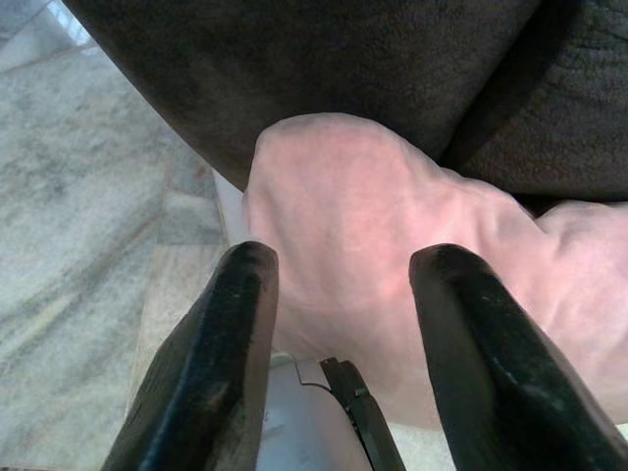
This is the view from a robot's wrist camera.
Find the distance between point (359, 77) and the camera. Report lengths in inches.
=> 7.6 inches.
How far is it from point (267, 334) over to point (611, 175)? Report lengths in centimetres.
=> roughly 20.9 centimetres
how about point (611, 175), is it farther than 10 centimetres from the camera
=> Yes.
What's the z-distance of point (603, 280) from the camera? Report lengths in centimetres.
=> Estimated at 20.1 centimetres.
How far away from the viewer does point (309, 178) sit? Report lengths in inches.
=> Around 7.7 inches.
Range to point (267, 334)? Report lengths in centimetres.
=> The depth is 7.2 centimetres.
